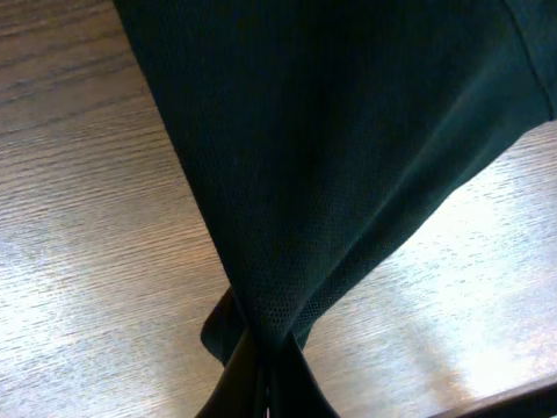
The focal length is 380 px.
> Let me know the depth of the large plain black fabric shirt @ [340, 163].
Approximately 15.0 cm
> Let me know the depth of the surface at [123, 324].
Approximately 18.6 cm
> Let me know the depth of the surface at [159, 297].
Approximately 18.3 cm
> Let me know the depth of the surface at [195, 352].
Approximately 20.8 cm
